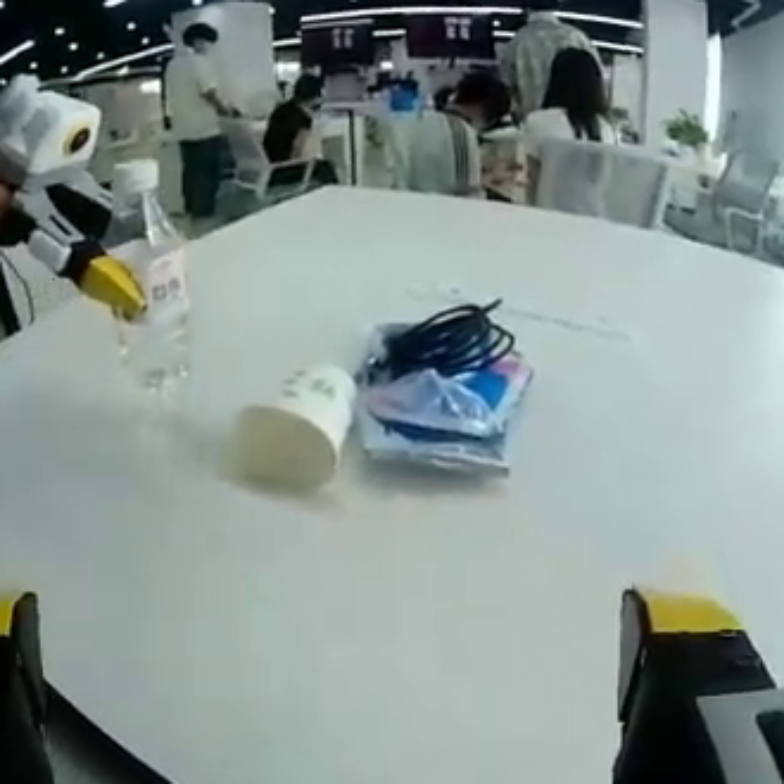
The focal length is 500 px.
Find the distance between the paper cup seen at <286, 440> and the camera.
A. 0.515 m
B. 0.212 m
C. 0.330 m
C
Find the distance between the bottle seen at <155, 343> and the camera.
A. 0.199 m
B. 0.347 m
B
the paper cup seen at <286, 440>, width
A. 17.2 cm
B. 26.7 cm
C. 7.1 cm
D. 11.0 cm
C
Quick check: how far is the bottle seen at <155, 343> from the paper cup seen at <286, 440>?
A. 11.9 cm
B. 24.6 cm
A
